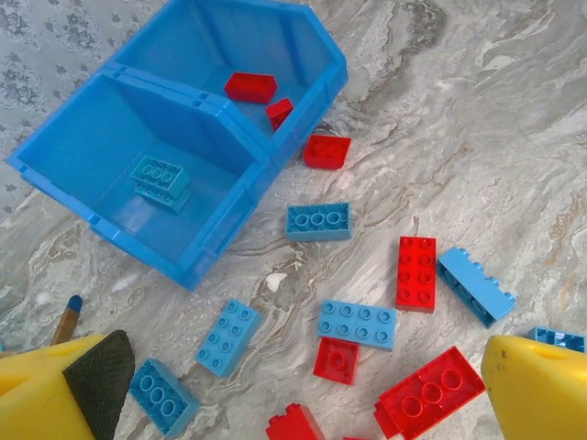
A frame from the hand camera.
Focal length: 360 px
the mid-blue brick at column 310, row 222 - width (centimeters) = 3.7
the mid-blue brick at column 310, row 222 actual length (centimeters) = 6.7
the mid-blue brick at column 310, row 222 depth (centimeters) = 36.5
true distance the mid-blue brick at column 310, row 222 to the bright blue bin at column 156, row 103 (centimeters) = 21.4
further back: the bright blue bin at column 156, row 103 or the blue lego brick at column 490, row 304 = bright blue bin
